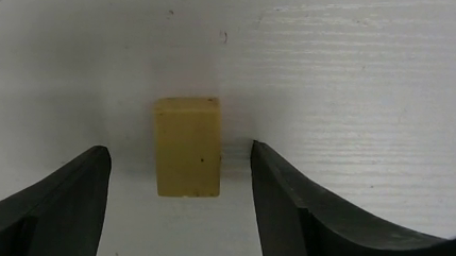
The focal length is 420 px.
How wide is the small yellowish block seen at x=186, y=122 where the fingers would close on it in mm?
Roughly 21 millimeters.

How big is the small yellowish block seen at x=186, y=122 along its longest side in mm?
Roughly 34 millimeters.

camera to the small yellowish block seen at x=186, y=122 distance pls
In mm, please.
Roughly 136 millimeters.

